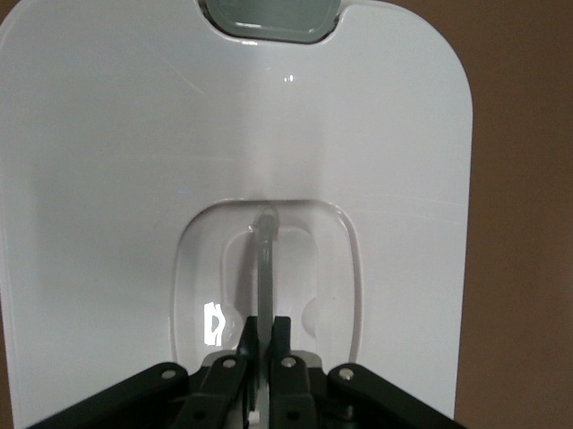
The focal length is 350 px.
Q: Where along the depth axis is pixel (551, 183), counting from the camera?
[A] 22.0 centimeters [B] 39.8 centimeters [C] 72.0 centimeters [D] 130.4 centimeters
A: [B]
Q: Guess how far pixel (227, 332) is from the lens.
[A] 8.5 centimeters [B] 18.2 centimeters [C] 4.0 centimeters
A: [B]
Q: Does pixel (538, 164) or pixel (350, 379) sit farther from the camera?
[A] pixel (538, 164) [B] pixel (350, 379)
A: [A]
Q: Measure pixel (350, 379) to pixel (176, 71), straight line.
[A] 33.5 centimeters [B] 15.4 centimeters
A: [B]
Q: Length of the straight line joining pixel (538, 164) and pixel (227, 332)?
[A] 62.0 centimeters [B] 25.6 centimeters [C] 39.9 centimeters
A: [C]
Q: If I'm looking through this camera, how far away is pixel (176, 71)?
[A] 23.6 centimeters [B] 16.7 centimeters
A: [B]
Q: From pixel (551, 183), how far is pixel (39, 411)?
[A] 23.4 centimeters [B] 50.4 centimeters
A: [B]
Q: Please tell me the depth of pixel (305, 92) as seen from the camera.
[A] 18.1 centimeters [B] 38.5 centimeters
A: [A]
